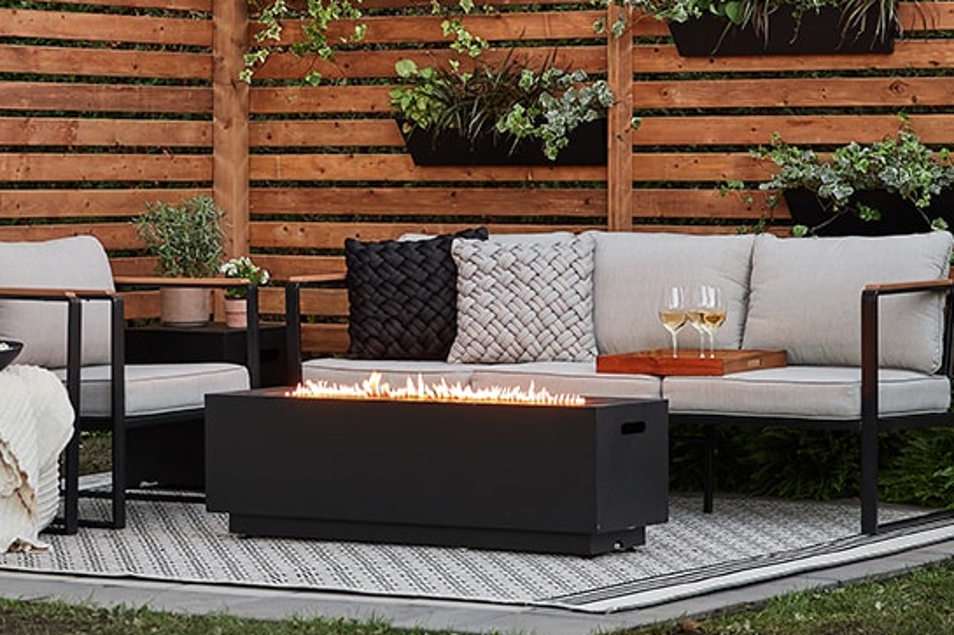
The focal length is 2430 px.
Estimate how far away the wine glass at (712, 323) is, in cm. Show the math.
Endpoints: (717, 287), (703, 348)
Physical size ~ 18.9 cm
Apparent size = sqrt((717 - 703)**2 + (348 - 287)**2) = 63 px
Distance = focal length * physical size / apparent size = 2430 * 18.9 / 63 = 729.0 cm
